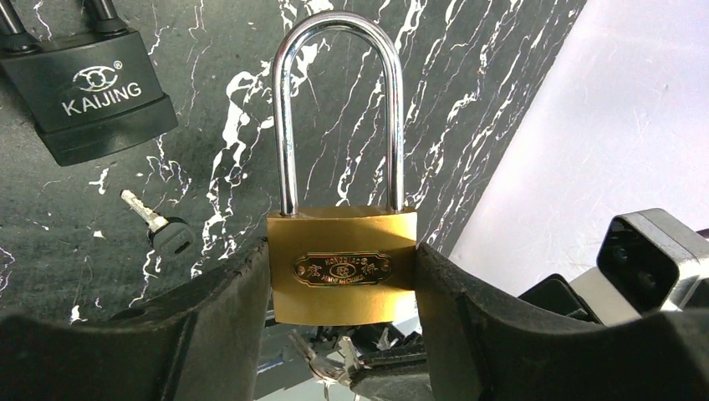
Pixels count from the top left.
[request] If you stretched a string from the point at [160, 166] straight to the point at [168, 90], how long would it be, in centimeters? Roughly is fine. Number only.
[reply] 5
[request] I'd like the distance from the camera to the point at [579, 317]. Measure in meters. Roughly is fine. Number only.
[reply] 0.18
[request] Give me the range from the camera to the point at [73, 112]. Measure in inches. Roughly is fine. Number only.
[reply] 6
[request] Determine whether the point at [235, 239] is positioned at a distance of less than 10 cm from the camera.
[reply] No.
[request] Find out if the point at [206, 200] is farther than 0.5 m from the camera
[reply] No.
